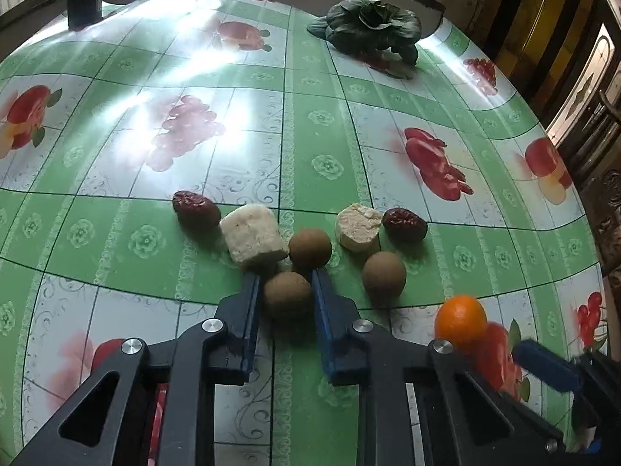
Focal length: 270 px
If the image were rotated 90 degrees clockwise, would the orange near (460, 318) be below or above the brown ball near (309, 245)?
below
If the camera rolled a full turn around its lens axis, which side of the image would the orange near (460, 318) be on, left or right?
right
